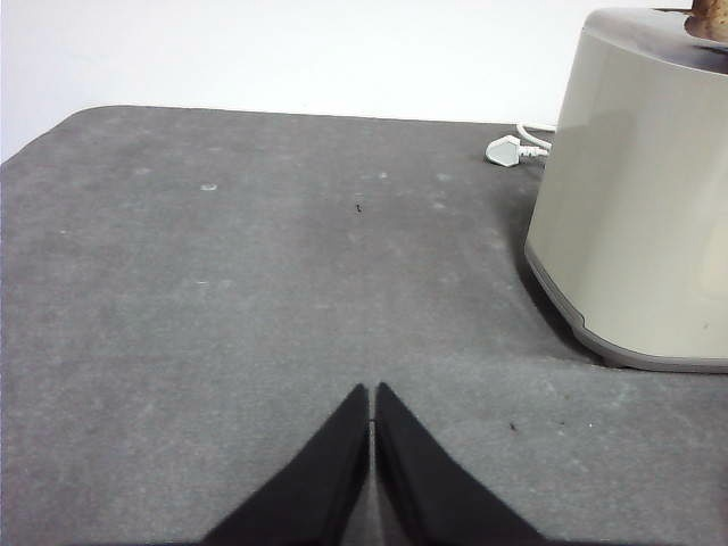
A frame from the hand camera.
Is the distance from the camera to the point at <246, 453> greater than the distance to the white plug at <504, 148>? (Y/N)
N
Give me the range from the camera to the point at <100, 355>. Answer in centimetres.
29.6 cm
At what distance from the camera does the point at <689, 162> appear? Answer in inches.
9.3 in
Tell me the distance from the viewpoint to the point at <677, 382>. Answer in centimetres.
30.9 cm
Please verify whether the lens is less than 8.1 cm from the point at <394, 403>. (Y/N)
N
